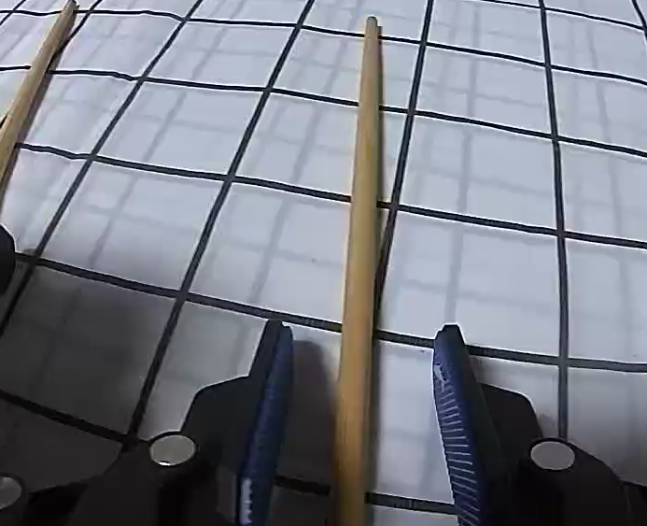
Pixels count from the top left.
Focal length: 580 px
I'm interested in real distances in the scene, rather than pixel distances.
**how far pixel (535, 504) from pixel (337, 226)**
about 93 millimeters

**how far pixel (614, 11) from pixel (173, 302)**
about 214 millimeters

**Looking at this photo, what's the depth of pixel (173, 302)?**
about 138 millimeters

